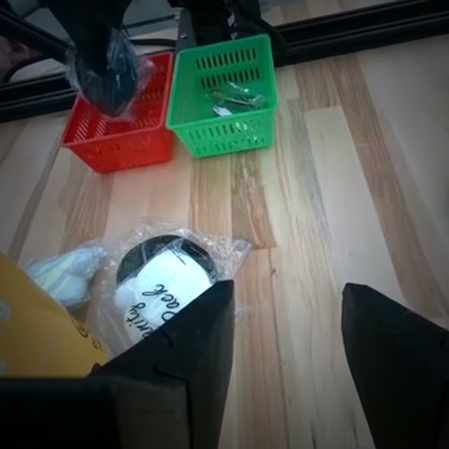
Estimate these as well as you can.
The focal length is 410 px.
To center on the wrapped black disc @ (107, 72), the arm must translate left.
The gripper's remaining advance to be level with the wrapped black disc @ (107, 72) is 31.2 centimetres.
